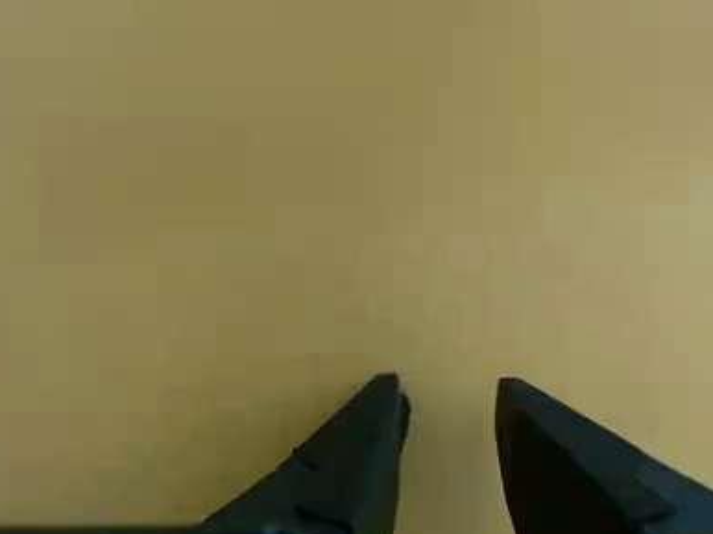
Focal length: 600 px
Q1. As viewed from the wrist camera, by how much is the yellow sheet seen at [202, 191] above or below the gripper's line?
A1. Up 3.8 centimetres

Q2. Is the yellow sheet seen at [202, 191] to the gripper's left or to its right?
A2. Left

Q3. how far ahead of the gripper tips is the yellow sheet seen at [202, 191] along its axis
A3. 1.0 centimetres

